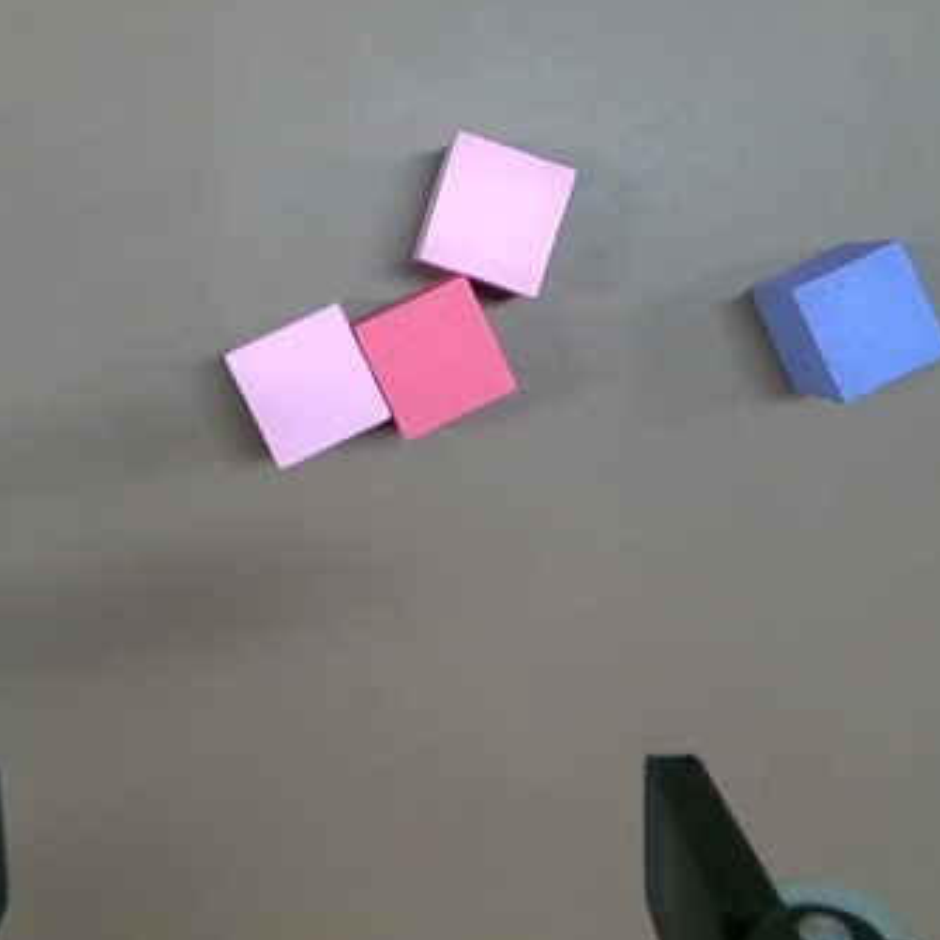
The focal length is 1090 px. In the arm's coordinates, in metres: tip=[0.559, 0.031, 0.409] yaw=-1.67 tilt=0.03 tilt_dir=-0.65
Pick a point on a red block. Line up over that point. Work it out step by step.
Red block: pixel (437, 358)
Where the gripper would land: (358, 434)
Gap right in the image ≈ 0.038 m
Gap up in the image ≈ 0.036 m
Image right, in the arm's axes = (cos(yaw), sin(yaw)) = (cos(-1.67), sin(-1.67)) = (-0.099, -0.995)
Image up, in the arm's axes = (-sin(yaw), cos(yaw)) = (0.995, -0.099)
Move = gap right * image right + gap up * image up = 0.038 * (-0.099, -0.995) + 0.036 * (0.995, -0.099) = (0.032, -0.041) m
Target = tip + move = (0.559, 0.031) + (0.032, -0.041) = (0.591, -0.010) m
Length of the move = sqrt(0.032^2 + (-0.041)^2) = 0.052 m
Lined up before moving (within 0.02 m)? 0.052 >= 0.02, so no
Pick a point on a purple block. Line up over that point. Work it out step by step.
Purple block: pixel (851, 319)
Where the gripper would land: (358, 434)
Gap right in the image ≈ 0.235 m
Gap up in the image ≈ 0.052 m
Image right, in the arm's axes = (cos(yaw), sin(yaw)) = (cos(-1.67), sin(-1.67)) = (-0.099, -0.995)
Image up, in the arm's axes = (-sin(yaw), cos(yaw)) = (0.995, -0.099)
Move = gap right * image right + gap up * image up = 0.235 * (-0.099, -0.995) + 0.052 * (0.995, -0.099) = (0.028, -0.239) m
Target = tip + move = (0.559, 0.031) + (0.028, -0.239) = (0.587, -0.208) m
Length of the move = sqrt(0.028^2 + (-0.239)^2) = 0.241 m
Lined up before moving (within 0.02 m)? 0.241 >= 0.02, so no
